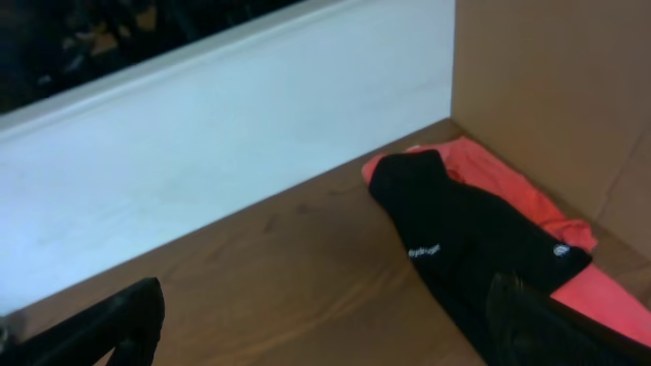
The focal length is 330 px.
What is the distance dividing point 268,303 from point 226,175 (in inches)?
11.24

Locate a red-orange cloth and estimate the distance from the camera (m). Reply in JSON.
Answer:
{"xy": [509, 193], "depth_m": 0.644}

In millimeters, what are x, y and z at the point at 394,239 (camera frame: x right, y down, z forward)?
(144, 116, 662)

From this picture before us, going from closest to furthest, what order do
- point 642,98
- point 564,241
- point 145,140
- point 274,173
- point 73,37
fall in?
1. point 642,98
2. point 564,241
3. point 145,140
4. point 274,173
5. point 73,37

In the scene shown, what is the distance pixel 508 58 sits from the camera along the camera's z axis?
618 millimetres

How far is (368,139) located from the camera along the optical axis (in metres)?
0.819

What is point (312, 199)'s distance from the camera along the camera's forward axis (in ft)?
2.577

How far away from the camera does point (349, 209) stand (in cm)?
74.1

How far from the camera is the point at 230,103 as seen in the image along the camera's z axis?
0.634m

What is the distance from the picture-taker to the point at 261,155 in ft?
2.386

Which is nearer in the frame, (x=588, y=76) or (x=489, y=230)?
(x=588, y=76)

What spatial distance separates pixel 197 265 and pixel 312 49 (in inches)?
20.31

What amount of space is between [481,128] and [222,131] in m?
0.589

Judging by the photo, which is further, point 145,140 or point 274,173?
point 274,173

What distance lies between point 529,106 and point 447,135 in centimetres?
23.1

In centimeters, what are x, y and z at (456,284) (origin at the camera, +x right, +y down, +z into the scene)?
(22.5, 17.3, 55.4)

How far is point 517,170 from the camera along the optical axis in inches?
28.11

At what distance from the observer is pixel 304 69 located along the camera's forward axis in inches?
25.56
